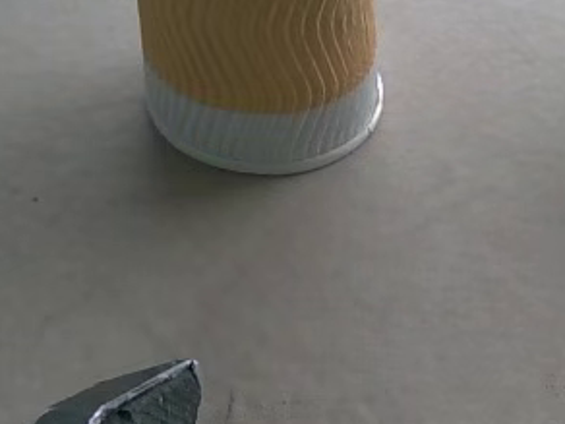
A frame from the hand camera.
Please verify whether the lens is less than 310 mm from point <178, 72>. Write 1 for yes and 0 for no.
1
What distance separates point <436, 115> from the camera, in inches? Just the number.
9.4
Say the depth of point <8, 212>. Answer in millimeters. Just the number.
214
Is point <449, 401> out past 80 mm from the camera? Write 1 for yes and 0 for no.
1
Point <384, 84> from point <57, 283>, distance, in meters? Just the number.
0.117
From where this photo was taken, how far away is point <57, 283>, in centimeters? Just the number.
19.8
